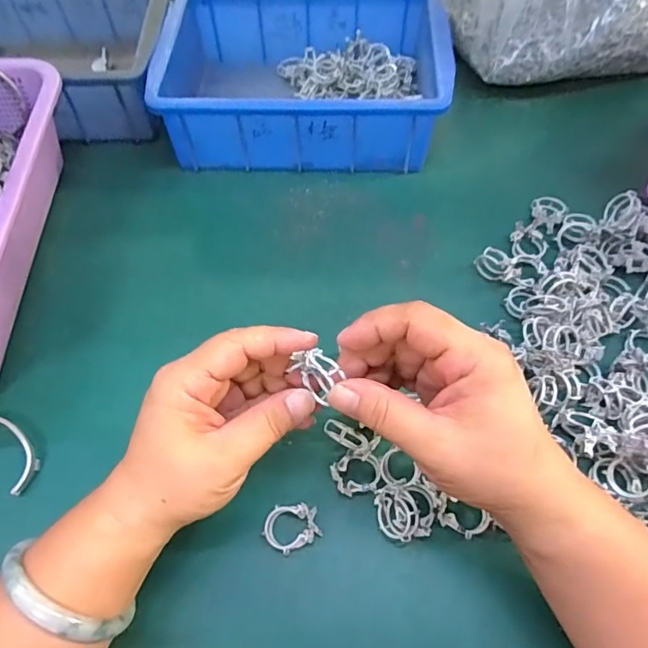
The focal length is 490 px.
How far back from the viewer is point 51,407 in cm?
32.9

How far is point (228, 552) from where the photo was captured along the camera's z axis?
281 millimetres

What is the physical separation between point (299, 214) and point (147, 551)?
0.939 ft

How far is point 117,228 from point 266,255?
135mm

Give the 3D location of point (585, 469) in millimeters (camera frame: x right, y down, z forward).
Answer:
(160, 90, 301)

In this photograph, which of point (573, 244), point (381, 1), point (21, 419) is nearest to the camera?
point (21, 419)

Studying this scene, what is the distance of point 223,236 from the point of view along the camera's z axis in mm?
413

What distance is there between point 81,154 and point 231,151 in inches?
6.21

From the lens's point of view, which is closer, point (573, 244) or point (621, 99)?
point (573, 244)

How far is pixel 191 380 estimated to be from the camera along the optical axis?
0.746 feet

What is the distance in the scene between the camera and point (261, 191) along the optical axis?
0.43 m

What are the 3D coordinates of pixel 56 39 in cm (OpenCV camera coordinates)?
(-29.5, -31.1, 54.7)

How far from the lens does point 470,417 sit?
211 millimetres

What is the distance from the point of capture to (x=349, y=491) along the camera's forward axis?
0.29m

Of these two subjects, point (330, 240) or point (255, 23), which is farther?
point (255, 23)

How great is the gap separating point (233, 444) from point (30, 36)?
55.7 cm

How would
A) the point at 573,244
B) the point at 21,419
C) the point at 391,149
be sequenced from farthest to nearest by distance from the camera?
the point at 391,149 > the point at 573,244 > the point at 21,419

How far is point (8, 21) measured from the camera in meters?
0.52

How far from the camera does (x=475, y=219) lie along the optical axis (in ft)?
1.35

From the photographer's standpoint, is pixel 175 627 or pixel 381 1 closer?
pixel 175 627

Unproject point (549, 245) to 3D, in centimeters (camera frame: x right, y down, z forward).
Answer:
(17.5, -6.0, 38.8)

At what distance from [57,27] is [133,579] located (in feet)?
1.86

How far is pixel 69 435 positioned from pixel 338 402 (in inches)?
8.09
